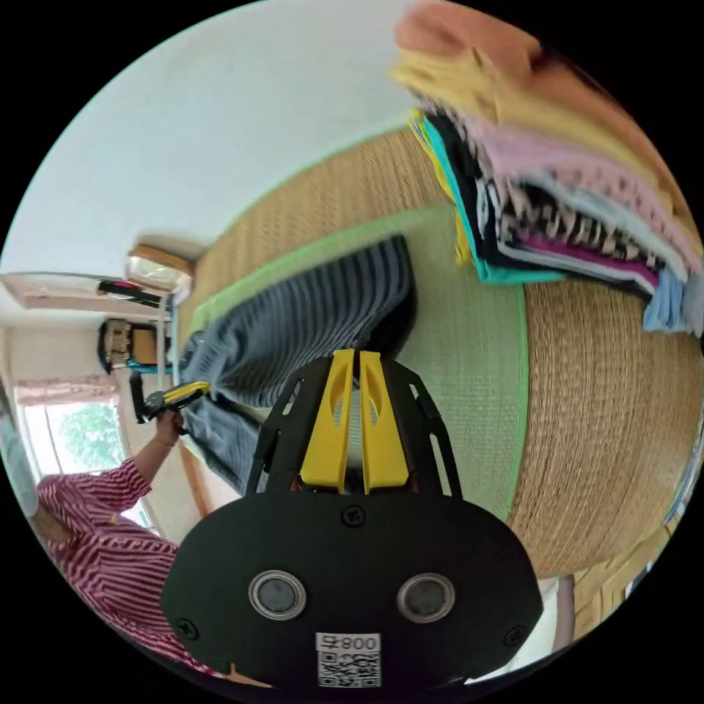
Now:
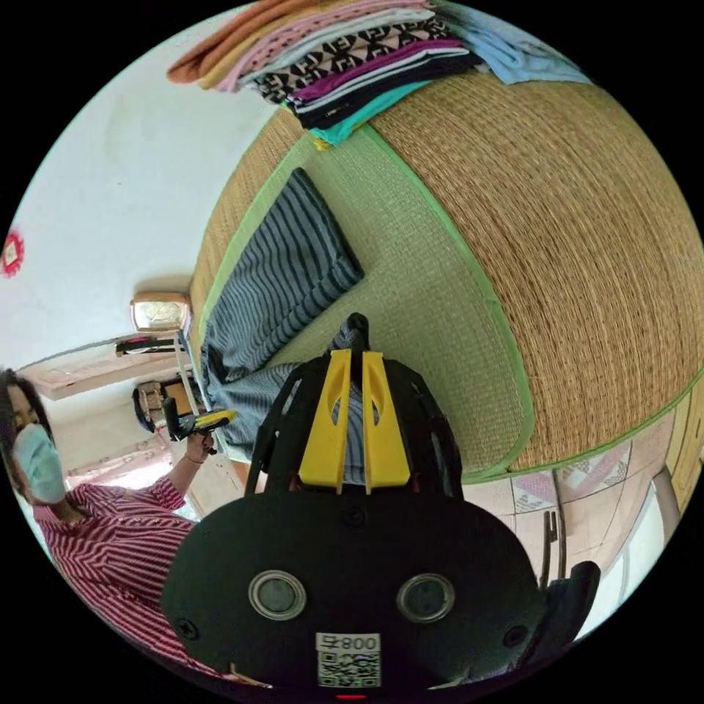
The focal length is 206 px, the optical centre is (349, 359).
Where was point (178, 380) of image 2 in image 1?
[150, 328]
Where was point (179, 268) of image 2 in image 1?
[193, 236]
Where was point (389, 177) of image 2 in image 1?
[506, 370]
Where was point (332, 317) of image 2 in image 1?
hidden
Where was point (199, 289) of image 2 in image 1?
[211, 273]
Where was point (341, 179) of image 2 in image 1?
[461, 324]
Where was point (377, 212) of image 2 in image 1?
[475, 396]
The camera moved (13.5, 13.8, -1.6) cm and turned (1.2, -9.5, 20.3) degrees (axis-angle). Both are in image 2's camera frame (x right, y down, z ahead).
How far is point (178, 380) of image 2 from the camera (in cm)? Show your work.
Same point in image 1: (150, 328)
Lens distortion: too large to triangulate
Depth by eye ≈ 158.7 cm
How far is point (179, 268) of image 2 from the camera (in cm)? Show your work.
Same point in image 1: (193, 236)
Lens distortion: too large to triangulate
Depth by eye ≈ 54.0 cm
